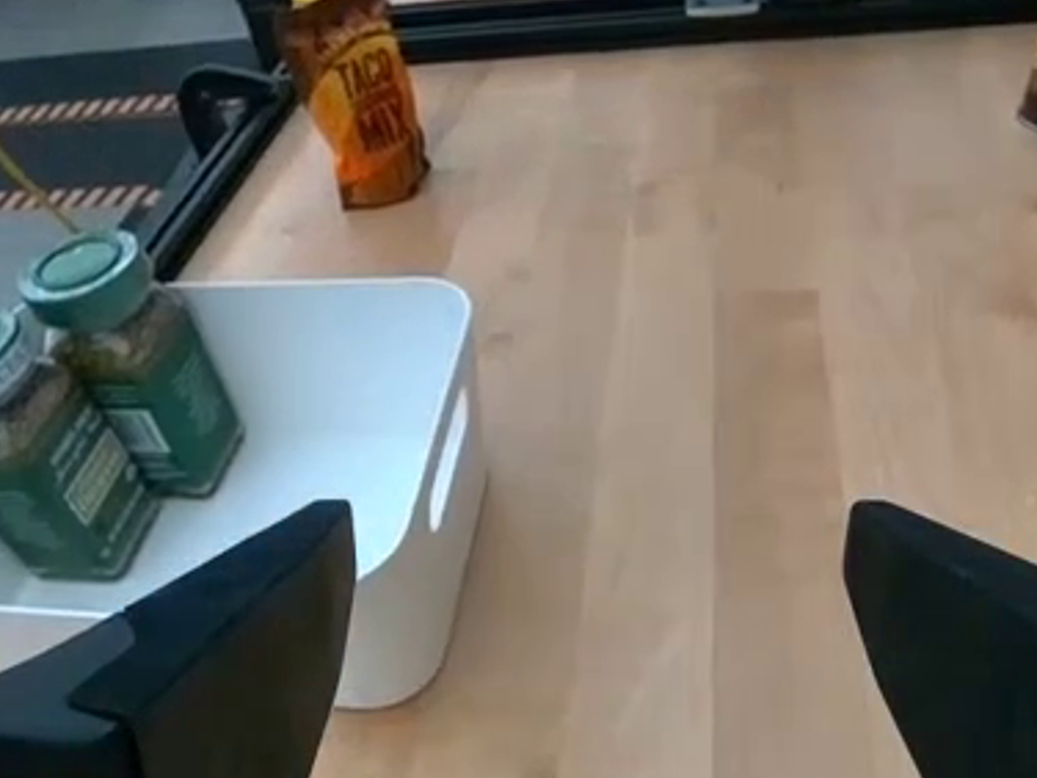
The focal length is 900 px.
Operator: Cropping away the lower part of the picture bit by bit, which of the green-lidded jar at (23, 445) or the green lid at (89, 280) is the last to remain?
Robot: the green lid
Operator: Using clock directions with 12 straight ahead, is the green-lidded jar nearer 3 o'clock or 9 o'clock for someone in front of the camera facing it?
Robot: 3 o'clock
